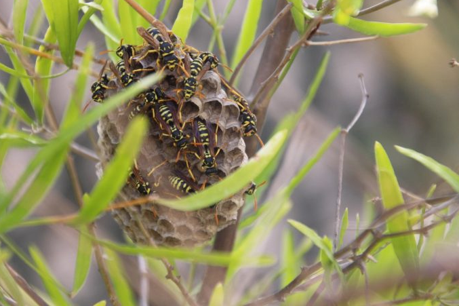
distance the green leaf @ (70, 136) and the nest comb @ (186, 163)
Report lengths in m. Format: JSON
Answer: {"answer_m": 0.081}
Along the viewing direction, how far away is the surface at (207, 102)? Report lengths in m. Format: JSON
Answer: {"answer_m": 0.269}
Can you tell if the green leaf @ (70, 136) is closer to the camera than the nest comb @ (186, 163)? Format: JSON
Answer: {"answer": true}
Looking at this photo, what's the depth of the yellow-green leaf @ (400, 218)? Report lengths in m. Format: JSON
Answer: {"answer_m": 0.242}
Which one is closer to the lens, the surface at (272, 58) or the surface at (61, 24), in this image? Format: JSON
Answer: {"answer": "surface at (61, 24)"}
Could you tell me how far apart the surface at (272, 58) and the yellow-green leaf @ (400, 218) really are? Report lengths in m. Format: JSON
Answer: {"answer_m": 0.079}
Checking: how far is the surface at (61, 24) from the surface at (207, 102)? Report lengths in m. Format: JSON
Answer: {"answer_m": 0.049}
